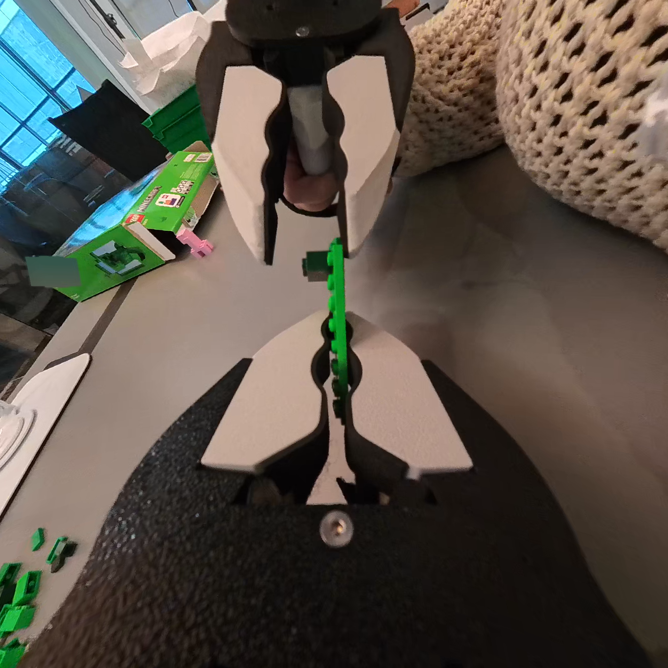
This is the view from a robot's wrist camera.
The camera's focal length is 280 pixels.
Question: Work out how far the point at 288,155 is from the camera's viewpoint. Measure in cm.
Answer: 17.0 cm, roughly.

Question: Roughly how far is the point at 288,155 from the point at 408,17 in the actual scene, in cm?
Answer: Estimated: 69.8 cm.

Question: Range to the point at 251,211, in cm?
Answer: Around 10.7 cm.

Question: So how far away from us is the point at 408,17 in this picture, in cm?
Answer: The depth is 57.4 cm.

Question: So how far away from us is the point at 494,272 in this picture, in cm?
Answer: The camera is 17.2 cm from the point at 494,272.

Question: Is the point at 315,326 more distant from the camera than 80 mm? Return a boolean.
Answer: True

